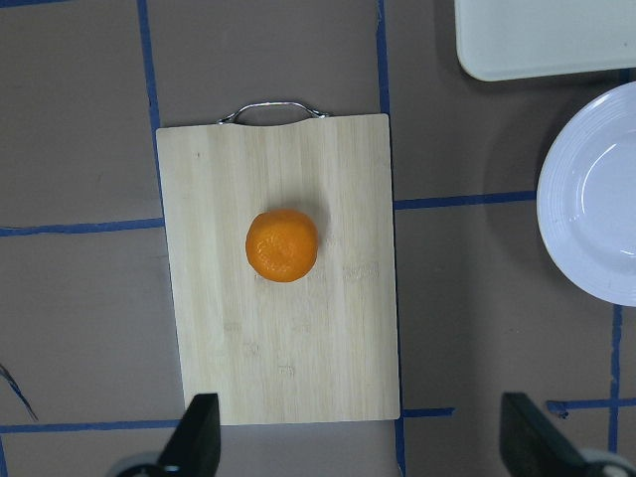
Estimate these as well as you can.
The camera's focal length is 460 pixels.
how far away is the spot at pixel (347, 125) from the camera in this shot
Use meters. 0.468m
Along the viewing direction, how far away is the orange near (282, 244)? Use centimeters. 42.3cm
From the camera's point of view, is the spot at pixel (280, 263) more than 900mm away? no
